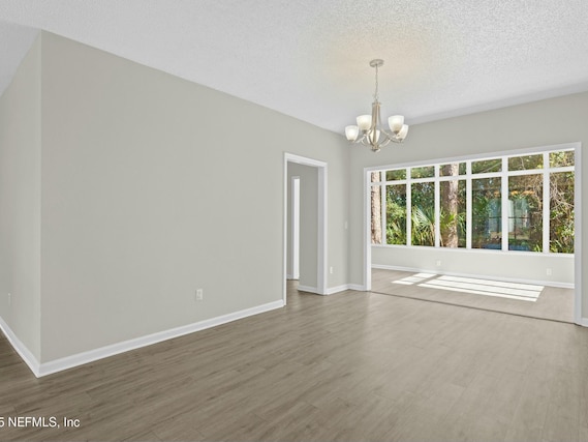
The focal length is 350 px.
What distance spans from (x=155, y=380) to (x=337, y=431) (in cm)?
149

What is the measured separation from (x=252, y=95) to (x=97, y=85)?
176 centimetres

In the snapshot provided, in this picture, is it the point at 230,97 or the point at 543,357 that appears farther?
the point at 230,97

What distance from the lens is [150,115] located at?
140 inches

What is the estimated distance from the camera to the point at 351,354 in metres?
3.28

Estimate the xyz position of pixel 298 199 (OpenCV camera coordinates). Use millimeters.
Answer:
(91, -470, 7667)

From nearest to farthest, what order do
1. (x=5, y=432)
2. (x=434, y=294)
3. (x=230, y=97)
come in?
(x=5, y=432) < (x=230, y=97) < (x=434, y=294)

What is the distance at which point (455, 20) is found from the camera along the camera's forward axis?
2.70 meters

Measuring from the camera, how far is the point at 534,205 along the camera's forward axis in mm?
7187

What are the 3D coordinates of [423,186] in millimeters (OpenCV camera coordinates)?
(3219, -850, 8787)

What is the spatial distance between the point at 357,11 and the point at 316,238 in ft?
12.8

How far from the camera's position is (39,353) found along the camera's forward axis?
2.85m

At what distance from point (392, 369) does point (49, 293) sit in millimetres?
2888

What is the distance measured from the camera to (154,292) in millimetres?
3599

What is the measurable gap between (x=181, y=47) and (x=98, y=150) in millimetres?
1183

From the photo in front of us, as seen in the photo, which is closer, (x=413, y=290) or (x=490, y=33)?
(x=490, y=33)

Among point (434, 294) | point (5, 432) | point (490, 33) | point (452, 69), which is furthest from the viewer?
point (434, 294)

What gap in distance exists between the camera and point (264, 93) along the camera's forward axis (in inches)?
170

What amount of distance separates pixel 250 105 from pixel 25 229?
280 cm

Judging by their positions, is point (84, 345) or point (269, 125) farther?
point (269, 125)

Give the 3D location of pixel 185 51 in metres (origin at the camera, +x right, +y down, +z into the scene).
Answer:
(-0.99, -1.55, 3.24)

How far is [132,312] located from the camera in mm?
3423

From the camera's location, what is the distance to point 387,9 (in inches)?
101
